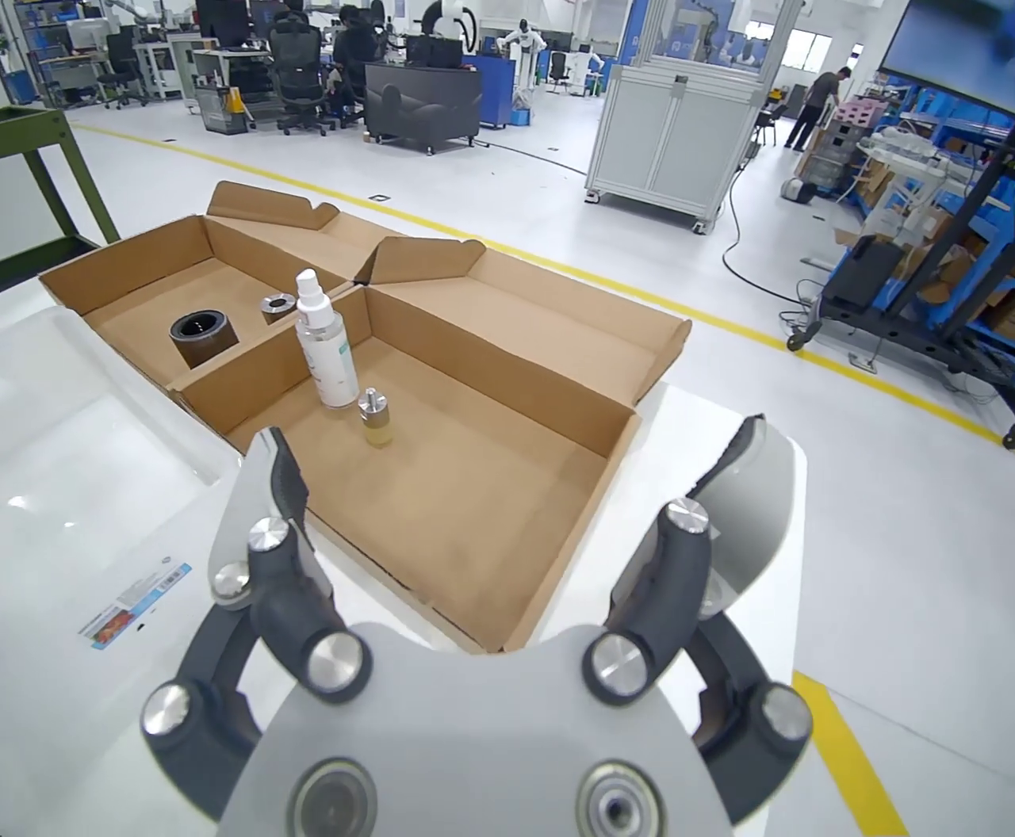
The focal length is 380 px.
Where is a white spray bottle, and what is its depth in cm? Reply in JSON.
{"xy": [321, 349], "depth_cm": 33.5}
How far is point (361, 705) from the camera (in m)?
0.05
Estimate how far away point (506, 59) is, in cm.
403.0
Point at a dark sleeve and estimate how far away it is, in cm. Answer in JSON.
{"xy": [204, 337], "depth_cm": 34.6}
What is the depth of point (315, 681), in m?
0.05
